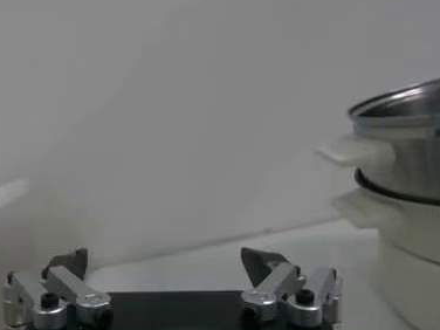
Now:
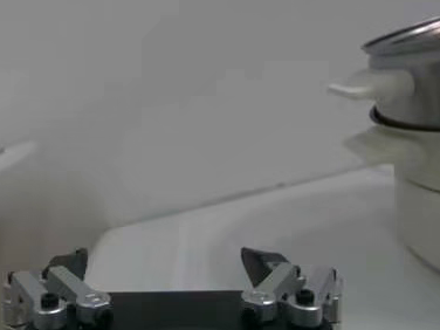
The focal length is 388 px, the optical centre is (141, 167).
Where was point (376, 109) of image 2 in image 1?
[360, 171]
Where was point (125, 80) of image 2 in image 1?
[120, 123]
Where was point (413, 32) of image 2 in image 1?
[393, 97]
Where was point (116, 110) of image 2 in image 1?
[110, 152]
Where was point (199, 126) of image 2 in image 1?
[191, 171]
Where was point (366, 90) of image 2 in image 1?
[351, 158]
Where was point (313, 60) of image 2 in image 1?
[301, 112]
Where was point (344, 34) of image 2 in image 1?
[331, 89]
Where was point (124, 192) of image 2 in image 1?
[115, 232]
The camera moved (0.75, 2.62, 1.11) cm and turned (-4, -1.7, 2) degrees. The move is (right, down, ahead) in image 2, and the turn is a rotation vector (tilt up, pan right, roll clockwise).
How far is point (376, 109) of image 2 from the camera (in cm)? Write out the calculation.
In image 1: (360, 171)
Lens distortion: small
Corrected for the turn = (360, 171) rotated by (4, 1.7, -2) degrees = (376, 136)
Disparity in y = 136 - 109 = 27 px
Pixels from centre = 136 - 167 = -31 px
Depth = (focal length * move down - pixels from centre * move ahead) / disparity = (388 * 2.62 - (-31) * 1.11) / 27 = (1016.56 - (-34.41)) / 27 = 1050.97 / 27 = 38.9 cm
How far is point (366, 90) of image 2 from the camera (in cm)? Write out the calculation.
In image 1: (351, 158)
Lens distortion: small
Corrected for the turn = (351, 158) rotated by (4, 1.7, -2) degrees = (366, 123)
Disparity in y = 123 - 90 = 33 px
Pixels from centre = 123 - 167 = -44 px
Depth = (focal length * move down - pixels from centre * move ahead) / disparity = (388 * 2.62 - (-44) * 1.11) / 33 = (1016.56 - (-48.84)) / 33 = 1065.4 / 33 = 32.3 cm
